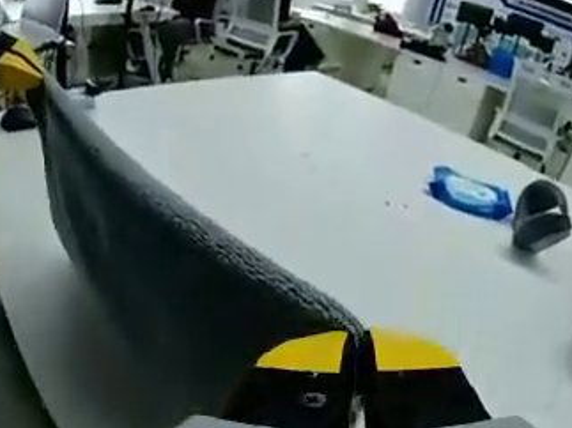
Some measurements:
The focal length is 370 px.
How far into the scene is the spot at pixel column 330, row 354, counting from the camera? 3.9 inches
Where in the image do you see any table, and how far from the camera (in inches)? column 291, row 177, 25.8 inches
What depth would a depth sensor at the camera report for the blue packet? 26.6 inches
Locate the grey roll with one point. column 539, row 214
